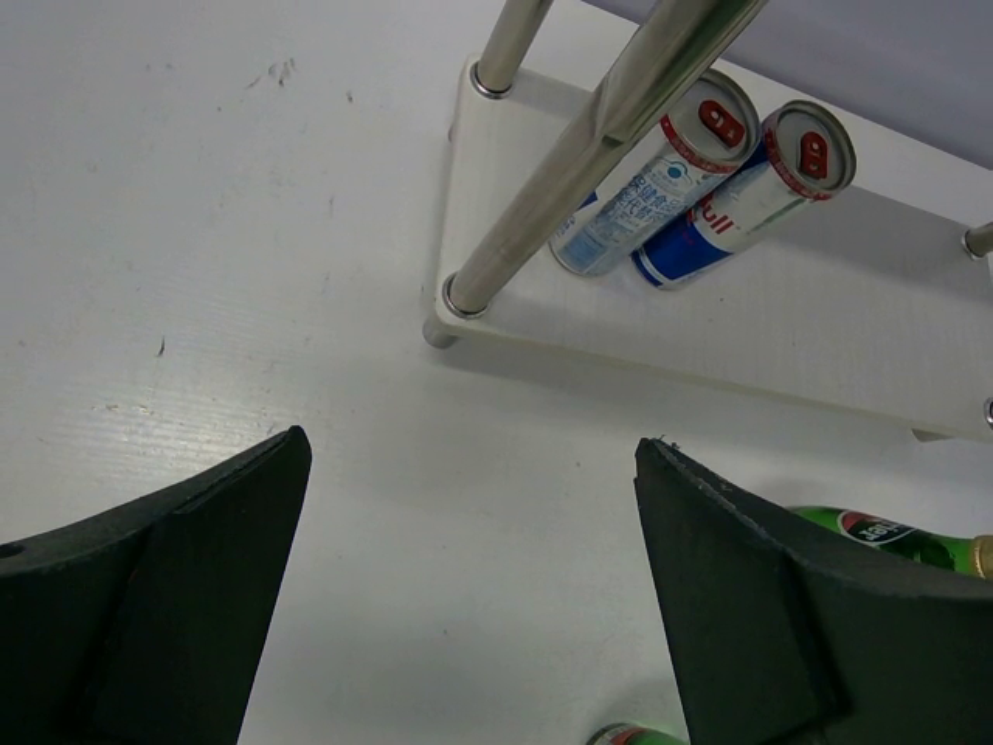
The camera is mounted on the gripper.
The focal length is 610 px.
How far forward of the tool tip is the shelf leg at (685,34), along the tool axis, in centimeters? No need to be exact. approx. 10 cm
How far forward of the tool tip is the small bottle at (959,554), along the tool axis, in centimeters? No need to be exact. approx. 5 cm
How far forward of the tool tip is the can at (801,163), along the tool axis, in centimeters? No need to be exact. approx. 19 cm
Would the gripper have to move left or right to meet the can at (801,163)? right
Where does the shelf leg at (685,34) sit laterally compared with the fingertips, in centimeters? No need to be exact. 6 cm to the right
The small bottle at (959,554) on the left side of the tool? nope
